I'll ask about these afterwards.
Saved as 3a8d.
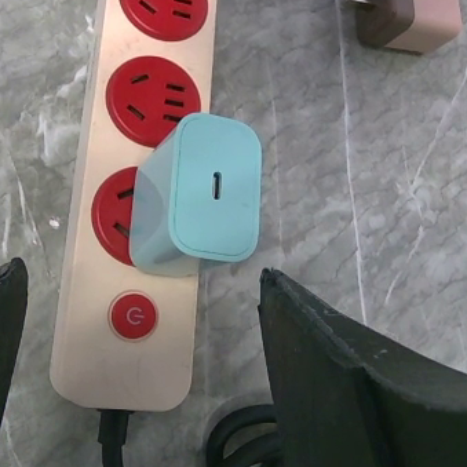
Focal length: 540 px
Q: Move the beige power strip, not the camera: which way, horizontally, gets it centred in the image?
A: right
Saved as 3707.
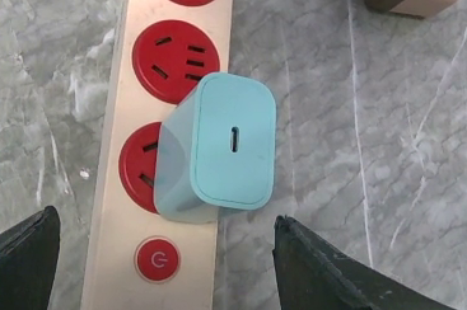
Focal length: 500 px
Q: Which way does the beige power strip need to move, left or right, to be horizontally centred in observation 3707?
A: right
